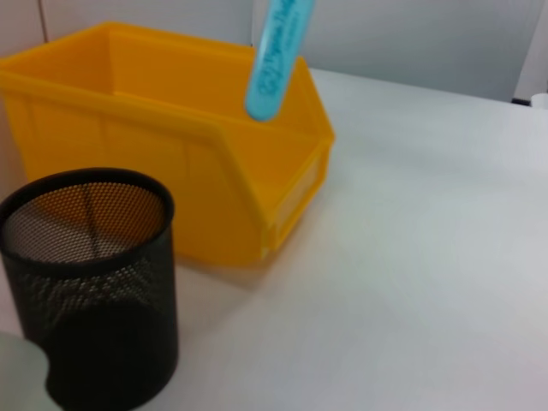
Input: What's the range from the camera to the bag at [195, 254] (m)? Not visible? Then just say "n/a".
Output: n/a
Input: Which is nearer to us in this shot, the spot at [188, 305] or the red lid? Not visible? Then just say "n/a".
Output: n/a
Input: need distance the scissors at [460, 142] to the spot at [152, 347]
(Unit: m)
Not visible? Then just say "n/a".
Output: n/a
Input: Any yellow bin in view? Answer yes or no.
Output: yes
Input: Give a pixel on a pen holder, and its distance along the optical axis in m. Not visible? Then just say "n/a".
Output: [90, 282], 0.225 m
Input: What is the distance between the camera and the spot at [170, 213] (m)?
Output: around 0.253 m
